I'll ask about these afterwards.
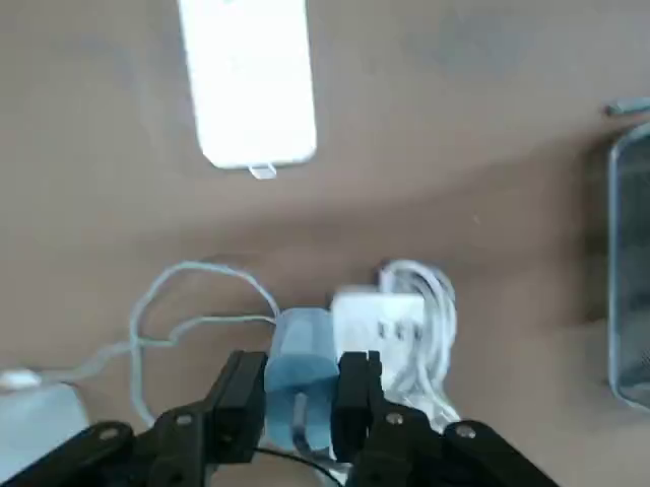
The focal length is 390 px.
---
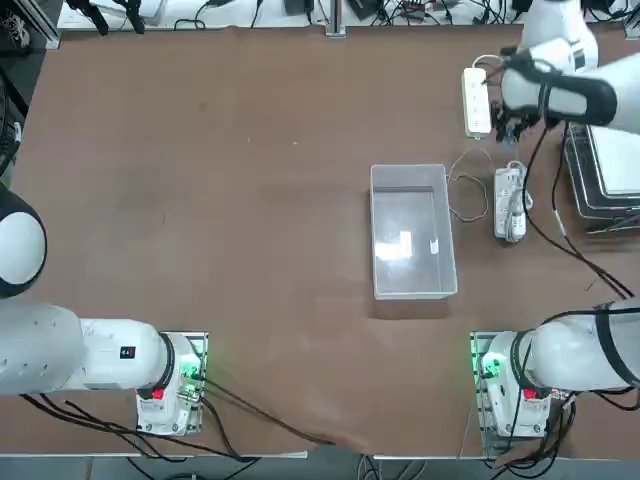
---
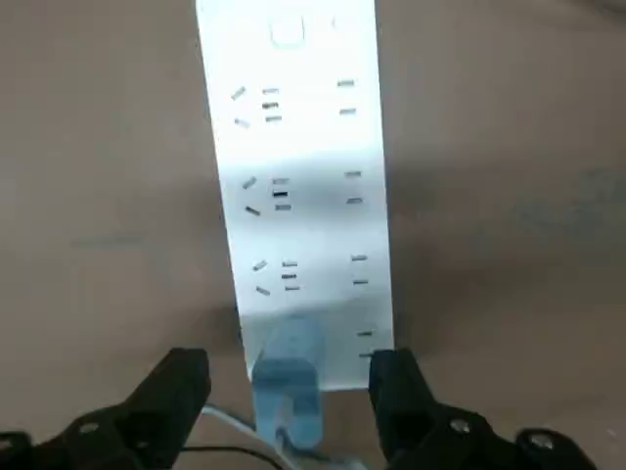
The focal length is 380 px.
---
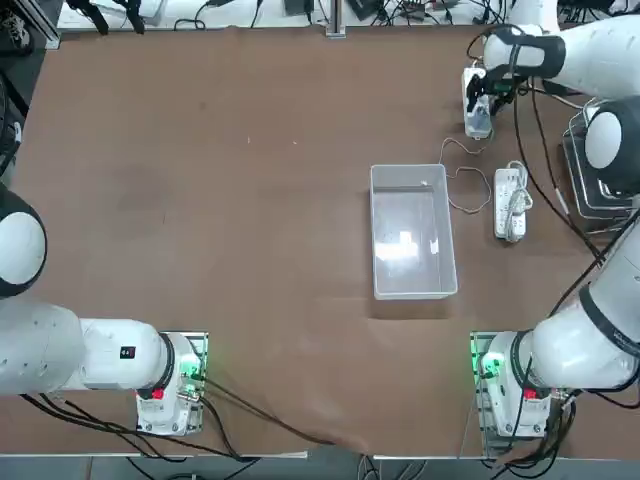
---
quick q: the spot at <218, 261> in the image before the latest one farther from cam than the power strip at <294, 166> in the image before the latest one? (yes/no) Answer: yes
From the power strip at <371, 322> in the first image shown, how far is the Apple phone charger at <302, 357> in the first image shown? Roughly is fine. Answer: about 186 mm
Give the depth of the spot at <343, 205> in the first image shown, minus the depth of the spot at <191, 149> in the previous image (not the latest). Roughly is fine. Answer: 120 mm
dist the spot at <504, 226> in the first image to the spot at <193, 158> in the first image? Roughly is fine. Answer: about 268 mm
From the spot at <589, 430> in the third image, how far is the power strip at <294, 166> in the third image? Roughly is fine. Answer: about 248 mm
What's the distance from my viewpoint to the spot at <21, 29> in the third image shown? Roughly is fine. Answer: about 187 mm
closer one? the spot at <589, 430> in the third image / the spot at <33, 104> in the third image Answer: the spot at <33, 104> in the third image
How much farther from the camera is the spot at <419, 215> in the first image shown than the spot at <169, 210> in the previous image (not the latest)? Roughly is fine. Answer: 127 mm
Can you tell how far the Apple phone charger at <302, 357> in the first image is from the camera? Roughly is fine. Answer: about 129 mm
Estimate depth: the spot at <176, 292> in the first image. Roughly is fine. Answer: about 311 mm
